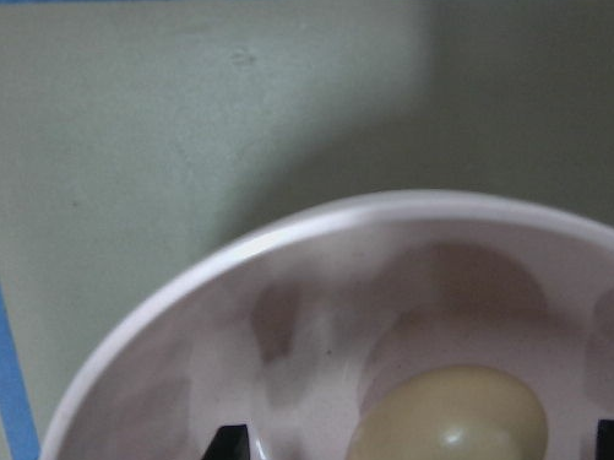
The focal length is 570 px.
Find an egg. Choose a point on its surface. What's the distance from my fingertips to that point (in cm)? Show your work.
Where the fingertips would meet: pixel (418, 438), depth ≈ 16.0 cm
Egg: pixel (446, 448), depth ≈ 14.6 cm
Forward = object depth - fingertip depth = 14.6 - 16.0 = -1.4 cm
Right of the fingertips ≈ 0.6 cm
Down from the fingertips ≈ -0.2 cm
Total distance = √(forward² + right² + down²) = √((-1.4)² + 0.6² + (-0.2)²) = 1.5 cm
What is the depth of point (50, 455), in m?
0.111
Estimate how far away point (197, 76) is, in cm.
15.0
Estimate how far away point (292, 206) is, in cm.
16.2
